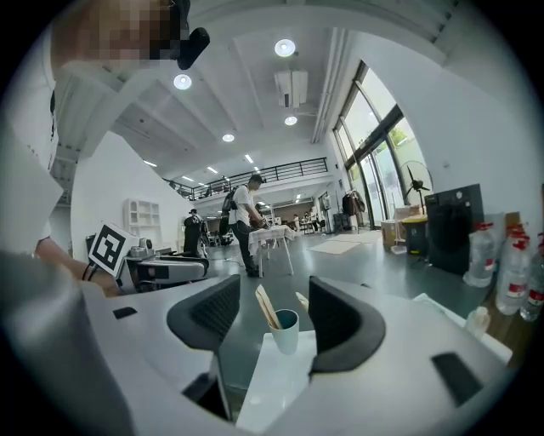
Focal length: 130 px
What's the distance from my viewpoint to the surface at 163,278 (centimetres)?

It's 13.9 centimetres away.

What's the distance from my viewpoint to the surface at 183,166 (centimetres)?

It's 662.7 centimetres away.

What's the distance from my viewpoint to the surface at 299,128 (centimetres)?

It's 575.7 centimetres away.

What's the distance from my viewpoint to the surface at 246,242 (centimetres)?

It's 197.9 centimetres away.

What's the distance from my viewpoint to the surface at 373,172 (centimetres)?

It's 302.6 centimetres away.

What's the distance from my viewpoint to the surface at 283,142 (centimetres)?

It's 593.7 centimetres away.

